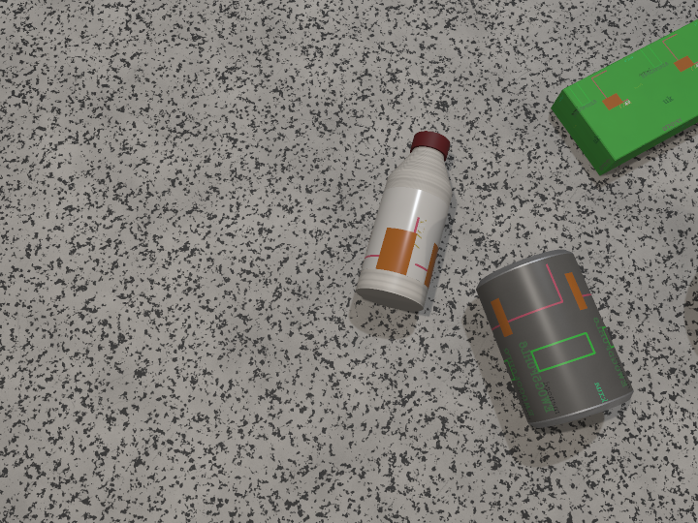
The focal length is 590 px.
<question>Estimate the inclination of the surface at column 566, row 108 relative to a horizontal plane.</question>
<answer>approx. 90°</answer>
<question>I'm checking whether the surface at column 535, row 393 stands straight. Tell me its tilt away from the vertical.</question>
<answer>approx. 31°</answer>
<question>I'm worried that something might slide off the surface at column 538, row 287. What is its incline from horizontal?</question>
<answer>approx. 12°</answer>
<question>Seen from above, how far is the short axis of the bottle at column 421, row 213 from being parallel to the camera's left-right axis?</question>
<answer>approx. 16°</answer>
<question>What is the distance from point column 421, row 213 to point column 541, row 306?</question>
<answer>approx. 11 centimeters</answer>
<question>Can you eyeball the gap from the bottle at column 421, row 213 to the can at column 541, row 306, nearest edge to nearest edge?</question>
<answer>approx. 3 centimeters</answer>
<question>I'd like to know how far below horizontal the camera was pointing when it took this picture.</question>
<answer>approx. 75°</answer>
